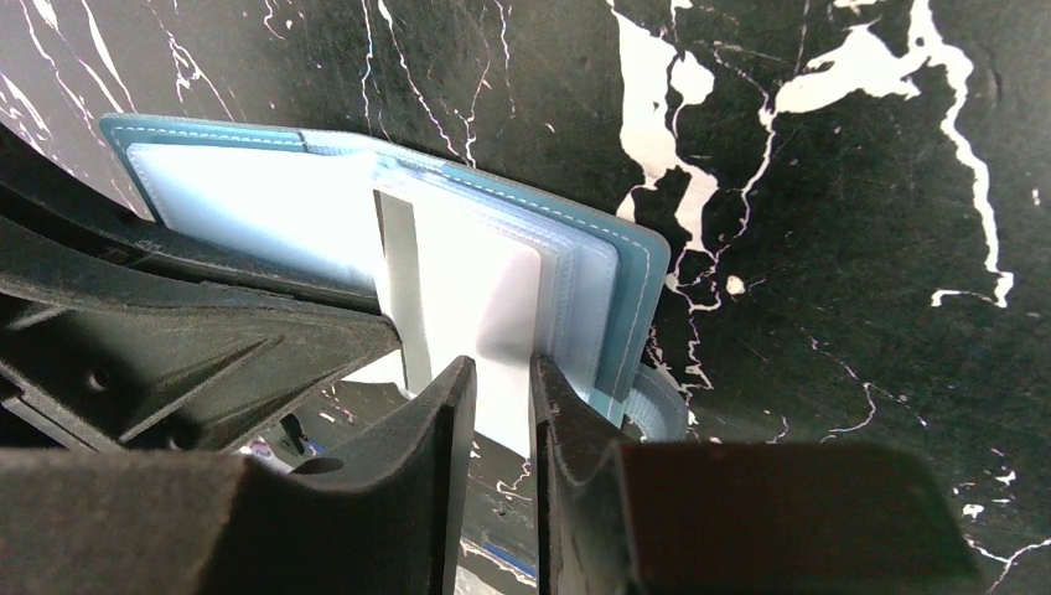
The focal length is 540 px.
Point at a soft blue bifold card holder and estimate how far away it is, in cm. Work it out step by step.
Position in the image: (334, 203)
Edges: (141, 192), (640, 358)
Size in the image = √((640 - 141)² + (358 - 192)²) = 526 px
Actual size ≈ 14.5 cm
Distance = focal length · actual size / size in the image = 540 · 14.5 / 526 = 14.9 cm
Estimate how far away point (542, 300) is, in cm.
13.6
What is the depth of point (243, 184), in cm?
14.6
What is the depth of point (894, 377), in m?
0.108
